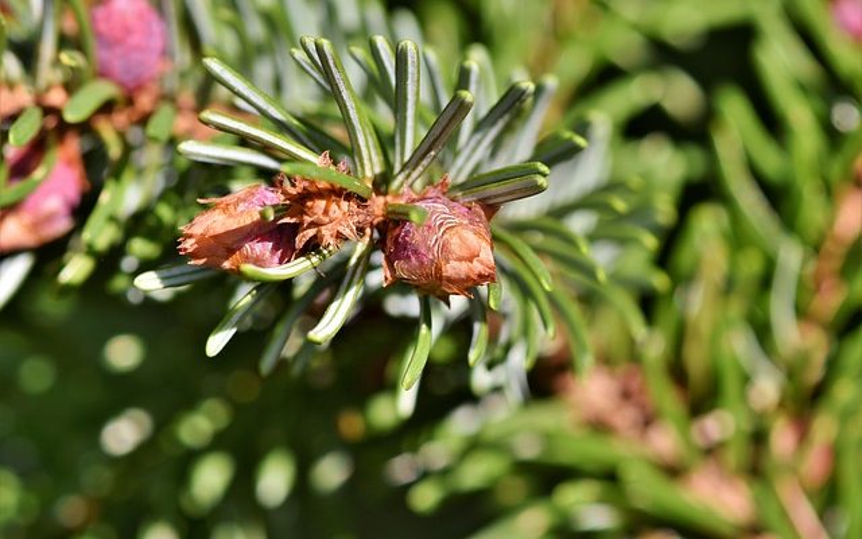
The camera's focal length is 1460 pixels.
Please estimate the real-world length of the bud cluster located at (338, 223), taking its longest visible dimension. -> about 28 mm
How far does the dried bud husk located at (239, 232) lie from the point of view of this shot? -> about 135 mm
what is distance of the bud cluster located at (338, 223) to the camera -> about 136 mm
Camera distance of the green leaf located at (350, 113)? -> about 139 mm
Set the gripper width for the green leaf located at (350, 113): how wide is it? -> about 2 mm
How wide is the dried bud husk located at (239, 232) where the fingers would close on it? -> about 7 mm
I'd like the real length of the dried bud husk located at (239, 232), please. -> about 11 mm
